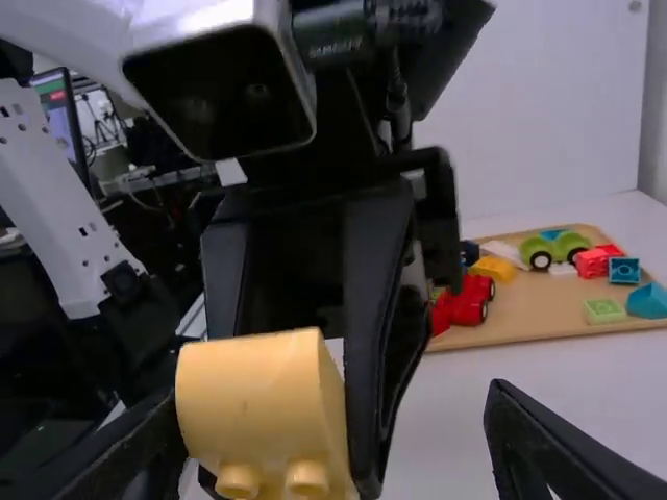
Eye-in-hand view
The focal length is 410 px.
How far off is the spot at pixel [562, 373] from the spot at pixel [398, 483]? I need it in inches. ~8.0 in
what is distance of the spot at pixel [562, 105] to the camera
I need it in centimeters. It's about 69.7 cm away.
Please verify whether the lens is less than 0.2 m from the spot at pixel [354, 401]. yes
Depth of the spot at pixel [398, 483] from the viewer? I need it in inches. Depth: 13.9 in.
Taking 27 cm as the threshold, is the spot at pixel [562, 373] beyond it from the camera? yes
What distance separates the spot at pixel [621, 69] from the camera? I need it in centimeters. Somewhere near 66.2 cm.
